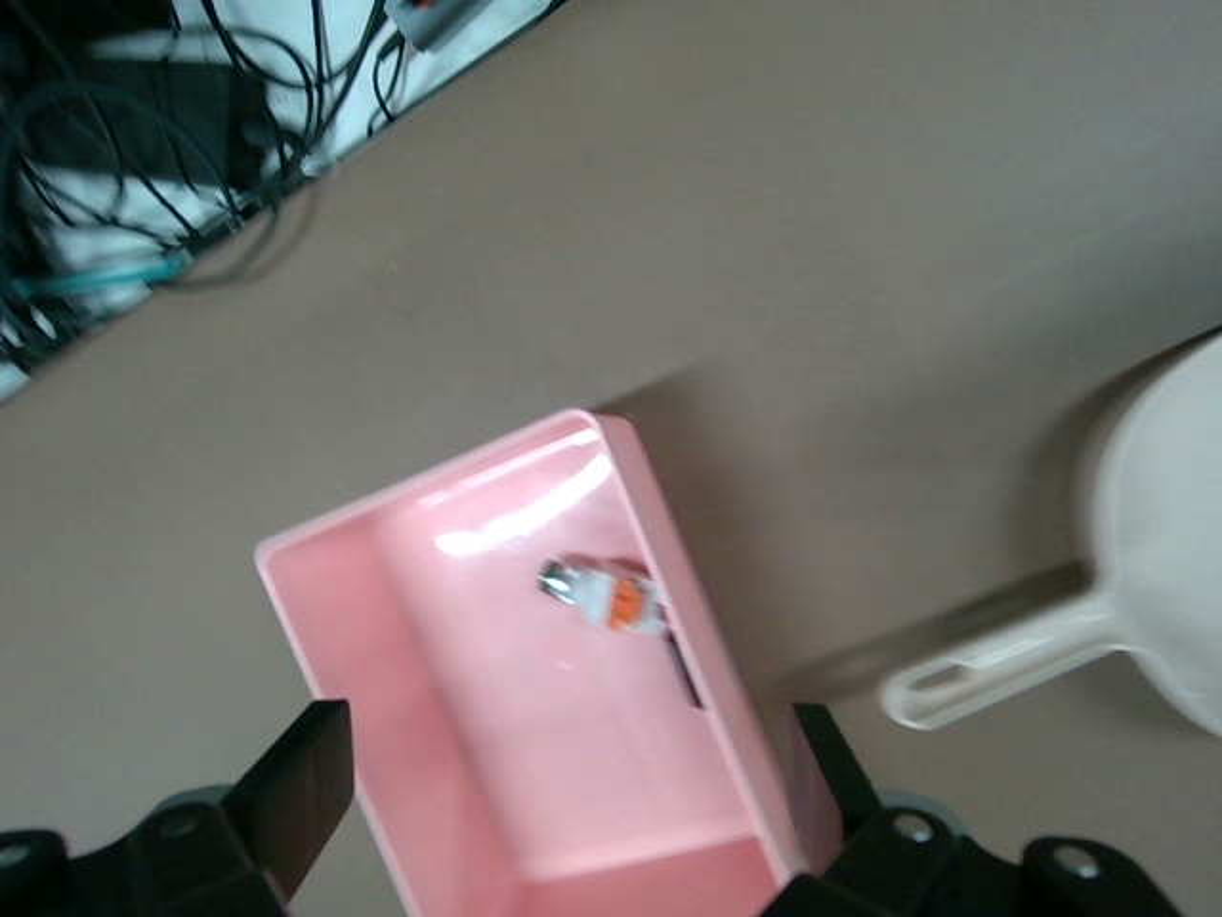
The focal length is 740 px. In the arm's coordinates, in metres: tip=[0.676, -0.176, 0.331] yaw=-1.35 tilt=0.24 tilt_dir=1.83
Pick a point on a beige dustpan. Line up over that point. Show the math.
Beige dustpan: pixel (1165, 554)
Where the gripper would land: (724, 511)
Gap right in the picture ≈ 0.252 m
Gap up in the picture ≈ -0.020 m
Picture right, in the arm's axes = (cos(yaw), sin(yaw)) = (cos(-1.35), sin(-1.35)) = (0.219, -0.976)
Picture up, in the arm's axes = (-sin(yaw), cos(yaw)) = (0.976, 0.219)
Move = gap right × picture right + gap up × picture up = 0.252 × (0.219, -0.976) + (-0.020) × (0.976, 0.219) = (0.036, -0.250) m
Target = tip + move = (0.676, -0.176) + (0.036, -0.250) = (0.712, -0.426) m
Distance to move = √(0.036² + (-0.250)²) = 0.253 m
Lined up before moving (within 0.02 m)? 0.253 ≥ 0.02, so no
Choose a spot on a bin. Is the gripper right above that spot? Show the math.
Bin: pixel (459, 669)
Where the gripper would land: (724, 511)
Gap right in the picture ≈ -0.195 m
Gap up in the picture ≈ -0.122 m
Picture right, in the arm's axes = (cos(yaw), sin(yaw)) = (cos(-1.35), sin(-1.35)) = (0.219, -0.976)
Picture up, in the arm's axes = (-sin(yaw), cos(yaw)) = (0.976, 0.219)
Move = gap right × picture right + gap up × picture up = -0.195 × (0.219, -0.976) + (-0.122) × (0.976, 0.219) = (-0.162, 0.164) m
Target = tip + move = (0.676, -0.176) + (-0.162, 0.164) = (0.514, -0.012) m
Distance to move = √((-0.162)² + 0.164²) = 0.231 m
Lined up (within 0.02 m)? 0.231 ≥ 0.02, so no
